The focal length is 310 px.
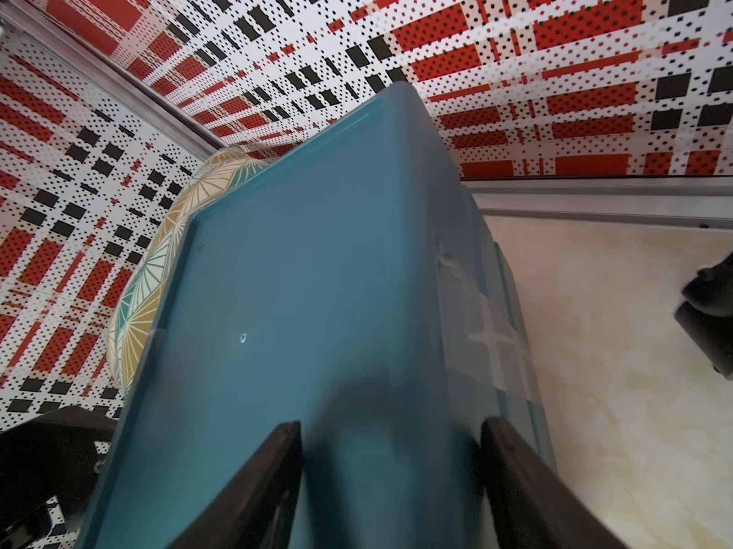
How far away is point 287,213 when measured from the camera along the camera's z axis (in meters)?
0.17

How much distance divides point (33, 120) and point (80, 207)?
12.2 centimetres

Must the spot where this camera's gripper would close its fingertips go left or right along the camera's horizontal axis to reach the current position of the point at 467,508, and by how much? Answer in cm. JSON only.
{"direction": "right", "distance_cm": 1.9}

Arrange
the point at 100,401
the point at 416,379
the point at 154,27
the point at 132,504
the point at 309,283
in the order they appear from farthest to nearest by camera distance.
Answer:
1. the point at 100,401
2. the point at 154,27
3. the point at 132,504
4. the point at 309,283
5. the point at 416,379

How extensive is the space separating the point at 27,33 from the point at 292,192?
58.5 centimetres

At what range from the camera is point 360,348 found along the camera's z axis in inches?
3.93

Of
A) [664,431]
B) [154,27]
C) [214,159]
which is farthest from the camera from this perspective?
[214,159]

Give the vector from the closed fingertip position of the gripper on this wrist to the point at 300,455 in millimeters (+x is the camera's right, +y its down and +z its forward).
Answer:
(-27, 4, 3)

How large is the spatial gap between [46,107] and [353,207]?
2.073 feet

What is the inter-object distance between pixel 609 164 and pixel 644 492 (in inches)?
10.71

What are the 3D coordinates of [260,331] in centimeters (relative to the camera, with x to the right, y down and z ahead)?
(-4.7, 2.4, 14.2)

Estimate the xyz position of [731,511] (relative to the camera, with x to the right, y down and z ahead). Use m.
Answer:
(0.221, 0.134, 0.173)

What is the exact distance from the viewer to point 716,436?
186 mm

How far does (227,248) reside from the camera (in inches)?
7.75

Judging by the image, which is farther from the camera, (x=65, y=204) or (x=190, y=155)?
(x=190, y=155)

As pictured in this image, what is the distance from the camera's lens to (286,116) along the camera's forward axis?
475mm

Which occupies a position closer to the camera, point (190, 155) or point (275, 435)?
point (275, 435)

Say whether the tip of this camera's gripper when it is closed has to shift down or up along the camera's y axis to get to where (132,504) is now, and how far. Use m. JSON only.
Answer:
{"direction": "down", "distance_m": 0.052}

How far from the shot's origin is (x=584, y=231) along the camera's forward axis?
0.28 metres

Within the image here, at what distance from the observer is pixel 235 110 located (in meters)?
0.52

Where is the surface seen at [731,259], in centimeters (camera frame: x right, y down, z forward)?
(18.4, -0.7, 14.3)

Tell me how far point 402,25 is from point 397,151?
21.6 centimetres

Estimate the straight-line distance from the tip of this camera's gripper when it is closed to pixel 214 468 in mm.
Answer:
77

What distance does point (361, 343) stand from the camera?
10.1cm

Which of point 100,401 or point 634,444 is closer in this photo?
point 634,444

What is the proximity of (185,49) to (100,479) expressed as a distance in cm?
45.9

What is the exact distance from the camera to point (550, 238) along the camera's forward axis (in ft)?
0.97
